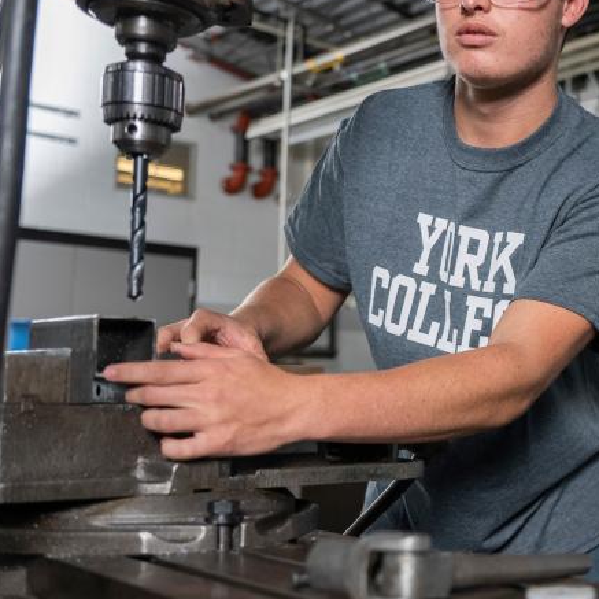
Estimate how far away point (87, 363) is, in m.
0.764
